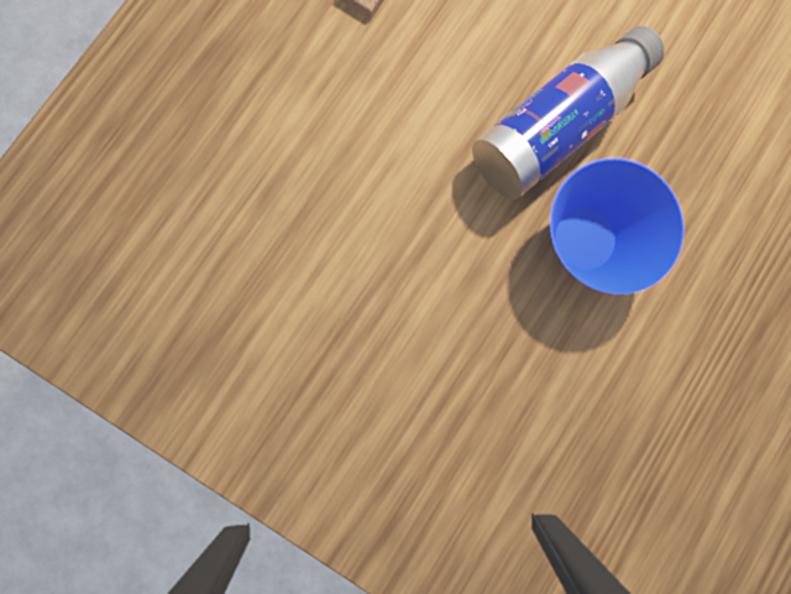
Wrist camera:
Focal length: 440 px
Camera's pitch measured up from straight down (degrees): 5
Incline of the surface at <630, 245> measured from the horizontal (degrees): 63
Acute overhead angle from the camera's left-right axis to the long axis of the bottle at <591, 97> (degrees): 40
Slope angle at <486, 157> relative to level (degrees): 90
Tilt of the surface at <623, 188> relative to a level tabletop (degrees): 64
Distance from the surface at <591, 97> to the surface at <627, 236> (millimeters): 93
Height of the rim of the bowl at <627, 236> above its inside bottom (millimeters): 40
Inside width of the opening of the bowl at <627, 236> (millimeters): 80
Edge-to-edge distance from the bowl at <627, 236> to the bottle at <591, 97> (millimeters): 15
